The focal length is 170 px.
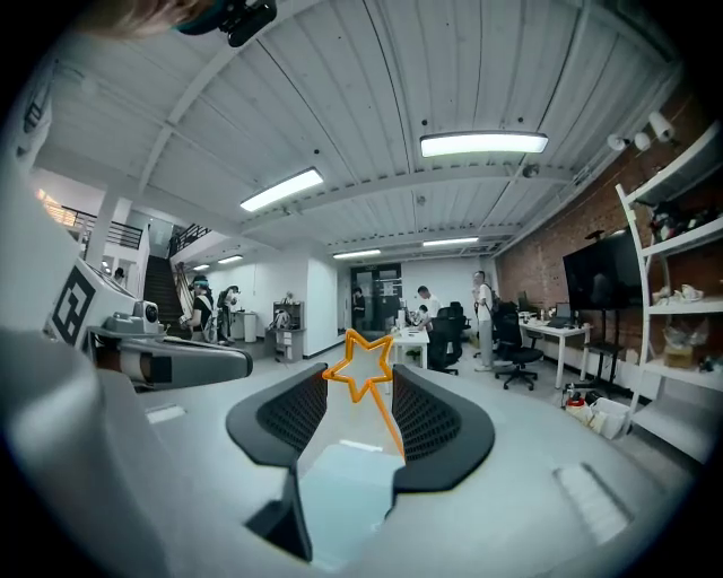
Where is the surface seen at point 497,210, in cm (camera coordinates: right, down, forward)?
(257.8, -144.1, 257.5)

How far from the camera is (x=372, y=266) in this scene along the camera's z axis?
5.193m

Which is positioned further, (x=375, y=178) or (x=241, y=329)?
(x=241, y=329)

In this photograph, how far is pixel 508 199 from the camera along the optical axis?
2170 mm

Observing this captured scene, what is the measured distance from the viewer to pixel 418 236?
3.809 metres

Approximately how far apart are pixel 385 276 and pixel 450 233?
220.5 centimetres

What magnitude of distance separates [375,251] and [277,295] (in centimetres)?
272.1

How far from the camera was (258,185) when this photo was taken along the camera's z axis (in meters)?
1.969

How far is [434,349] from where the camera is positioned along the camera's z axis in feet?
7.340

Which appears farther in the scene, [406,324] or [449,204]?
[406,324]

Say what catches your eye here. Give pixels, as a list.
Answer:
- star stick (388, 421)

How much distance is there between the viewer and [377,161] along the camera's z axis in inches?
69.86

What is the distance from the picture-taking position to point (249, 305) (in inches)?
173.35

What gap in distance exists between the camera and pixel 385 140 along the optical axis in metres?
1.459

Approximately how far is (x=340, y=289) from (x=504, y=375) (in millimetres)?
4542

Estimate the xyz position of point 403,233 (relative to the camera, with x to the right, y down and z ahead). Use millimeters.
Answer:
(997, -1263, 3879)

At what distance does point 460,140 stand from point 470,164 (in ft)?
2.924

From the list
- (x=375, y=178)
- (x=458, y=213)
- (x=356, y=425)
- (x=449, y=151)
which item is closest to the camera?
(x=449, y=151)
